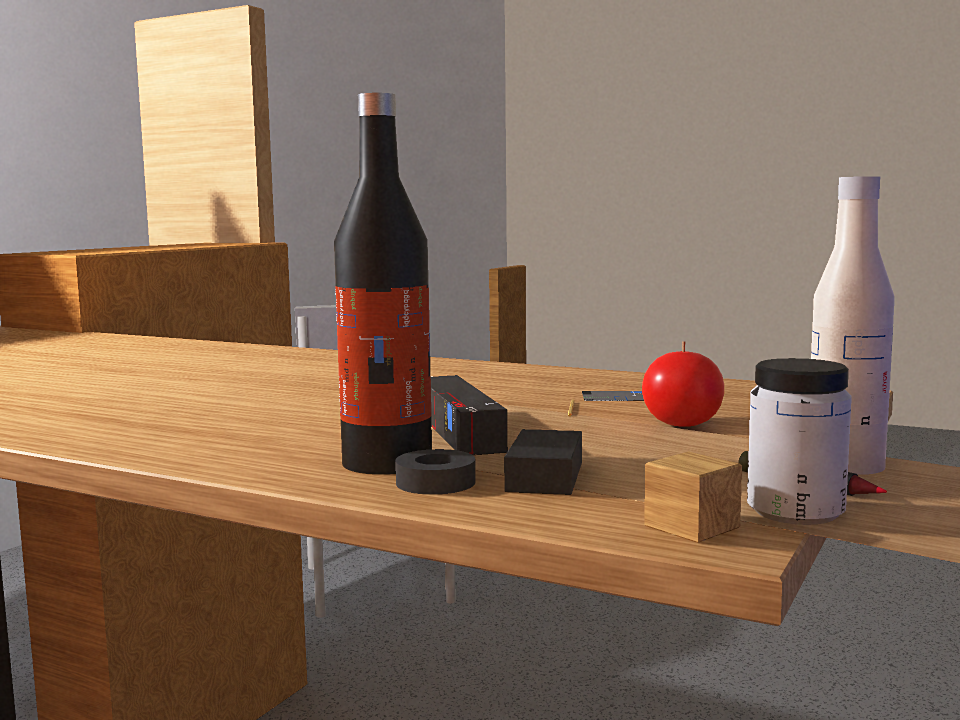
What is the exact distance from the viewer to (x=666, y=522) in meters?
0.625

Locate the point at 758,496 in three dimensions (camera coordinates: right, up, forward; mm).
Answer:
(189, -93, 650)

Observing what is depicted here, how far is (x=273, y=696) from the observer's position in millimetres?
2231

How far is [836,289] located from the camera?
743 mm

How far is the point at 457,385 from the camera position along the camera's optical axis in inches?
36.99

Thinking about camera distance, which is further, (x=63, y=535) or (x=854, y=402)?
(x=63, y=535)

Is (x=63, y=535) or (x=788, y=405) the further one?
(x=63, y=535)

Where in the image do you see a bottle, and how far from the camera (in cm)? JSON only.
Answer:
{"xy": [382, 306], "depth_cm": 75.1}

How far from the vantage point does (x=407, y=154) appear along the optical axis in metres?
5.107

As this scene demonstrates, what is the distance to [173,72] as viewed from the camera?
221.1 cm

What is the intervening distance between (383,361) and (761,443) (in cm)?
29.4

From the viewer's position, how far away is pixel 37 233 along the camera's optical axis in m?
3.326

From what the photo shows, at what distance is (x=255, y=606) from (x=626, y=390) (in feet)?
4.425

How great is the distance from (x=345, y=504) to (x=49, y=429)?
1.366ft

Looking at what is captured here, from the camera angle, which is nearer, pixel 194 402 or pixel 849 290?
pixel 849 290

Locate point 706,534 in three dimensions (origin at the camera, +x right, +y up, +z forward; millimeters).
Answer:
(144, -111, 611)

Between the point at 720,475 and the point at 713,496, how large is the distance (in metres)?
0.014

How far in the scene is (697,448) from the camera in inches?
33.12
